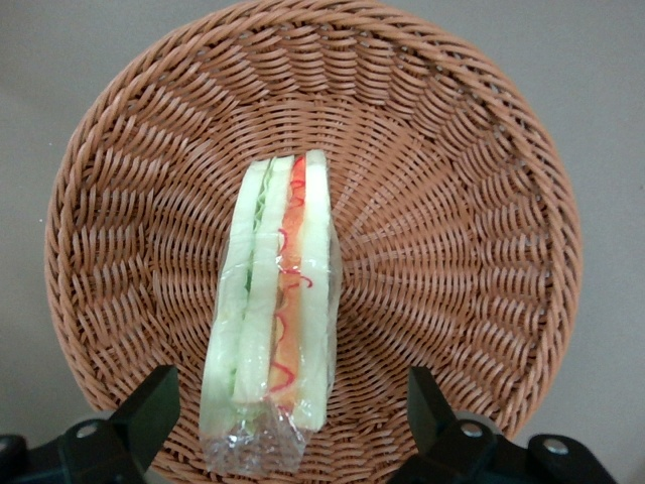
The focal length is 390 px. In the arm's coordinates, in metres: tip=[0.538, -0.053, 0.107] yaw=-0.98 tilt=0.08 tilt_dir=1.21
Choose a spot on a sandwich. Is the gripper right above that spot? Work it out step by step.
Sandwich: at (269, 324)
Going straight down, the gripper lands at: (296, 372)
Offset right in the image ≈ -0.010 m
Offset up in the image ≈ 0.020 m
Image right, in the arm's axes = (cos(yaw), sin(yaw)) = (cos(-0.98), sin(-0.98)) = (0.557, -0.830)
Image up, in the arm's axes = (-sin(yaw), cos(yaw)) = (0.830, 0.557)
Move = offset right × image right + offset up × image up = -0.010 × (0.557, -0.830) + 0.020 × (0.830, 0.557) = (0.011, 0.019) m
Target = tip + move = (0.538, -0.053) + (0.011, 0.019) = (0.549, -0.034) m
Distance to move = √(0.011² + 0.019²) = 0.022 m
Lined up (within 0.02 m)? 0.022 ≥ 0.02, so no
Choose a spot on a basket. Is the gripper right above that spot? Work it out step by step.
Basket: at (475, 183)
Going straight down, the gripper lands at: (296, 372)
Offset right in the image ≈ 0.101 m
Offset up in the image ≈ 0.082 m
Image right, in the arm's axes = (cos(yaw), sin(yaw)) = (cos(-0.98), sin(-0.98)) = (0.557, -0.830)
Image up, in the arm's axes = (-sin(yaw), cos(yaw)) = (0.830, 0.557)
Move = offset right × image right + offset up × image up = 0.101 × (0.557, -0.830) + 0.082 × (0.830, 0.557) = (0.124, -0.038) m
Target = tip + move = (0.538, -0.053) + (0.124, -0.038) = (0.662, -0.091) m
Distance to move = √(0.124² + (-0.038)²) = 0.130 m
Lined up (within 0.02 m)? 0.130 ≥ 0.02, so no
